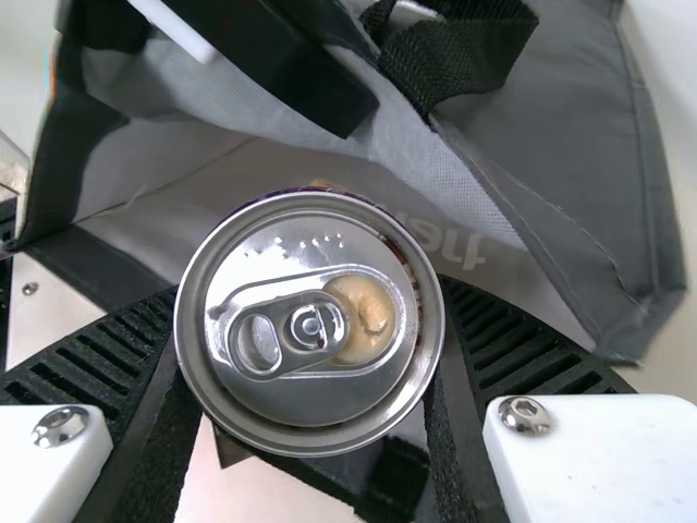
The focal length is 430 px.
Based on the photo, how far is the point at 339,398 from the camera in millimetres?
88

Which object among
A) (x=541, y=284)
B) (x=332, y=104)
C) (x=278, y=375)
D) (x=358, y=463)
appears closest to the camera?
(x=278, y=375)

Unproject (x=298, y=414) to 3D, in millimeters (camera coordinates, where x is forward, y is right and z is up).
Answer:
(88, -10, -32)

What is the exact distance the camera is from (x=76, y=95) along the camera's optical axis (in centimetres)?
16.7

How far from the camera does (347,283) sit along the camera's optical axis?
8.9cm

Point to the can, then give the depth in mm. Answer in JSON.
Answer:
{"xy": [312, 328], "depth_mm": 86}

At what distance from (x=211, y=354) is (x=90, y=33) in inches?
5.98

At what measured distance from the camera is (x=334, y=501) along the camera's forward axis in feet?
0.898

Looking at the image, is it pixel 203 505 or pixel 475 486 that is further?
pixel 203 505

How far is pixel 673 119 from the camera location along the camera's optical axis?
349 mm

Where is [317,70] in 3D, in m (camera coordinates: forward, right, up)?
(0.162, -0.012, 0.072)

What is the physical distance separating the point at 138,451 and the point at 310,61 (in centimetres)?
14.0

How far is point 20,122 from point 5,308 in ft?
0.904

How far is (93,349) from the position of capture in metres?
0.087

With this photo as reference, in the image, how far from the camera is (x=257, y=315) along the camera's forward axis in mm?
85

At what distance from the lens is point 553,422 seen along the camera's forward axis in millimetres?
64

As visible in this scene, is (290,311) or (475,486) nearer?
(475,486)
